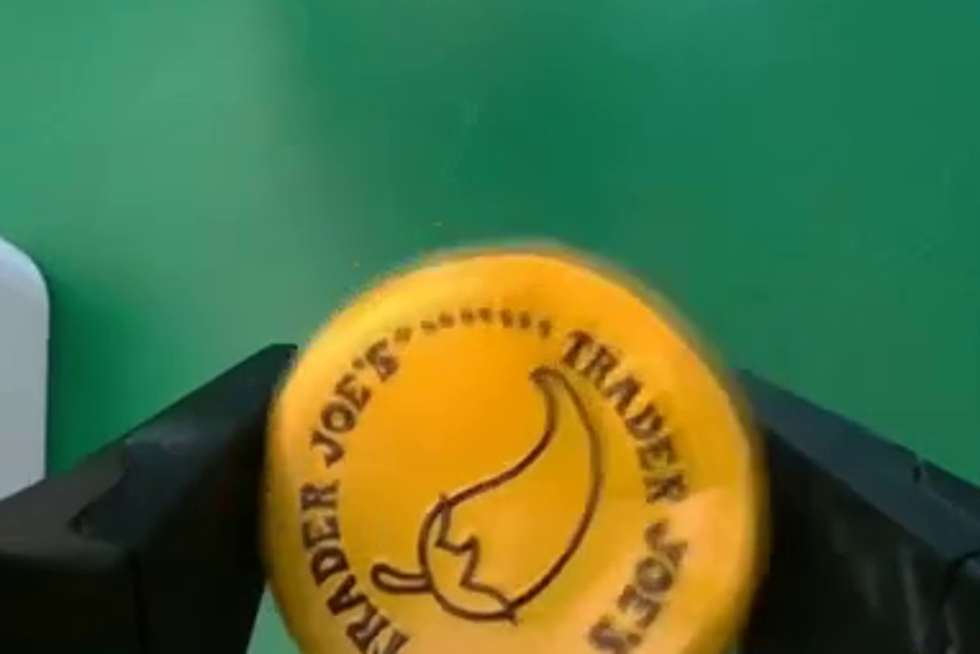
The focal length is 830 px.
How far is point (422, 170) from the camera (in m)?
0.207
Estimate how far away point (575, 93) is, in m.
0.203
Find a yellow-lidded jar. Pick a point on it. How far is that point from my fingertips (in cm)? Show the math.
Where the fingertips would meet: at (484, 389), depth: about 11.0 cm
Yellow-lidded jar: at (509, 473), depth: about 7.6 cm
Forward = object depth - fingertip depth = 7.6 - 11.0 = -3.4 cm
Right of the fingertips: about -0.1 cm
Down from the fingertips: about 0.2 cm
Distance = sqrt(forward^2 + right^2 + down^2) = sqrt((-3.4)^2 + (-0.1)^2 + 0.2^2) = 3.4 cm
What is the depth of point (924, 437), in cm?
16.3
